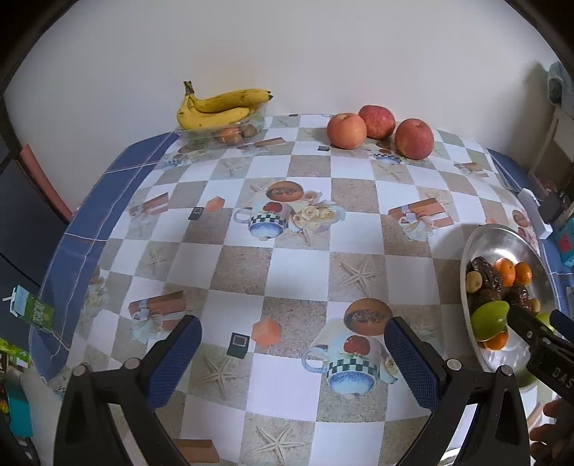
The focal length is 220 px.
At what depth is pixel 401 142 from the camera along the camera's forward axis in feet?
1.074

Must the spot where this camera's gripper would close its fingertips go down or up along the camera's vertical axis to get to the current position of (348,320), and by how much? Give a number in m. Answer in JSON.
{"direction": "down", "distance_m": 0.035}

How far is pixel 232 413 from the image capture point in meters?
0.170

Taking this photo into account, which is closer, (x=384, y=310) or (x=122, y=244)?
(x=384, y=310)

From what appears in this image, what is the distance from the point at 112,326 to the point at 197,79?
561 millimetres

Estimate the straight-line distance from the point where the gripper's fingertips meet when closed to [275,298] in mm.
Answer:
105

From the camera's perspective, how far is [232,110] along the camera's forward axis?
0.363 metres

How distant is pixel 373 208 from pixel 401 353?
0.235m

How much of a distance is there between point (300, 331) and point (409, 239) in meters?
0.178

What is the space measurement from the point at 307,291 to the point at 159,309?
18.4cm

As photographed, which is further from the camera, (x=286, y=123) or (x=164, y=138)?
(x=164, y=138)

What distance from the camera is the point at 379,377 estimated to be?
17.7cm

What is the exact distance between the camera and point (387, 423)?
0.150 meters

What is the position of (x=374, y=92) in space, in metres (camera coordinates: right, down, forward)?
(0.191, -0.365, 0.380)

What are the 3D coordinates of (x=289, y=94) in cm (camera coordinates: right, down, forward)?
(-0.3, -36.9, 42.1)

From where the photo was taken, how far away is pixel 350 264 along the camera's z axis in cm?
24.7

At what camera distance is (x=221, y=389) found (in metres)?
0.184

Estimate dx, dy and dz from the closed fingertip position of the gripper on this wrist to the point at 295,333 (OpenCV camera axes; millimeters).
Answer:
(5, 46, 80)

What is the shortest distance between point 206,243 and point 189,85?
15.15 inches

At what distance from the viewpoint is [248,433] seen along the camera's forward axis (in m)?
0.157

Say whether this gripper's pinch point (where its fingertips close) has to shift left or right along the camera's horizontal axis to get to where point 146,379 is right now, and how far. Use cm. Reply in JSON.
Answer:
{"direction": "left", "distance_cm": 5.0}

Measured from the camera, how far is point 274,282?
243 mm

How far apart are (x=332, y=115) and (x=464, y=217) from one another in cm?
37.2

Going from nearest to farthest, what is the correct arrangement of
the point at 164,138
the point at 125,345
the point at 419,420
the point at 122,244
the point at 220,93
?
the point at 419,420 < the point at 125,345 < the point at 122,244 < the point at 220,93 < the point at 164,138

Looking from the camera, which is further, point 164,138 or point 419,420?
point 164,138

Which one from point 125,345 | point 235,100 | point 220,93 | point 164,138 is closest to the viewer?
point 125,345

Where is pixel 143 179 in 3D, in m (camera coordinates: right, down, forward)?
(-0.328, -0.161, 0.391)
